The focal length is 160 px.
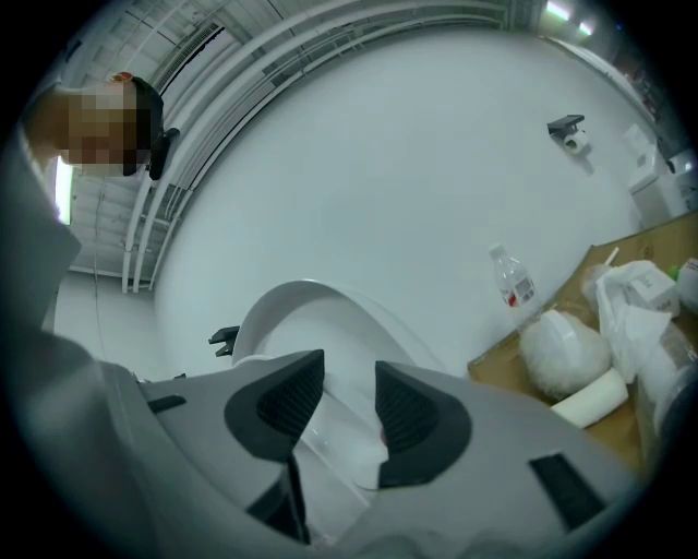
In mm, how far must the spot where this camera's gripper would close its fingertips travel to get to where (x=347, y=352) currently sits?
71

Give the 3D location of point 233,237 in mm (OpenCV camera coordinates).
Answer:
(-596, -200, 725)

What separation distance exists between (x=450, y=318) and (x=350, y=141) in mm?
706

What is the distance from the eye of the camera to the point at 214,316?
29.06 inches

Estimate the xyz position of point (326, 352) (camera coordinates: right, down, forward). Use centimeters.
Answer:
(-2.9, 9.0, 18.5)

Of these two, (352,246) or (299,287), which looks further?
(352,246)

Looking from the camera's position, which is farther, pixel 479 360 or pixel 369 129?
pixel 369 129

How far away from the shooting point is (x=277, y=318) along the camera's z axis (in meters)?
0.236

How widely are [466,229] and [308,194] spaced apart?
21.32 inches

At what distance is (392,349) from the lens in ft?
0.453

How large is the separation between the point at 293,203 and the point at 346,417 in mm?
666

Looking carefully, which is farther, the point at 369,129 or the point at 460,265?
the point at 369,129

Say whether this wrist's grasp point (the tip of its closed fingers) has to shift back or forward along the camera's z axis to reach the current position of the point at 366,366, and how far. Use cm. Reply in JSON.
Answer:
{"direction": "forward", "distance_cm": 4.8}

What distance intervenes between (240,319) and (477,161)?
3.534 feet

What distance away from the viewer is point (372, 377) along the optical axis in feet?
0.489

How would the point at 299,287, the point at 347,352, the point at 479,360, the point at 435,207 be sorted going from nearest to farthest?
1. the point at 347,352
2. the point at 299,287
3. the point at 479,360
4. the point at 435,207

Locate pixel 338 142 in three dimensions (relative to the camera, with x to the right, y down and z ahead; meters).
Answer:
(-0.049, -0.547, 0.561)

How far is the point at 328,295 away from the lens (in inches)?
7.53

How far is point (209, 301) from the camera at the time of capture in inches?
30.26

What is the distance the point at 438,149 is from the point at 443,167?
0.272ft

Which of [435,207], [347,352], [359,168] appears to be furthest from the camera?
[359,168]

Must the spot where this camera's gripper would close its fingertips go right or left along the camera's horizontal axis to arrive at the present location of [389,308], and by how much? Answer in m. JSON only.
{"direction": "right", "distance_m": 0.111}

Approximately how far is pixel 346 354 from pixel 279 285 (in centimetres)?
12.0

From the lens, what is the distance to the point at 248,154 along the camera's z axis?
82.3 centimetres

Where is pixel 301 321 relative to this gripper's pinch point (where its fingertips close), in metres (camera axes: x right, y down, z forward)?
(-0.060, 0.008, 0.109)

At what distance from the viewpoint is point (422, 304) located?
1.305 feet

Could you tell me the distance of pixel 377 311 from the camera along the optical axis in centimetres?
12.8
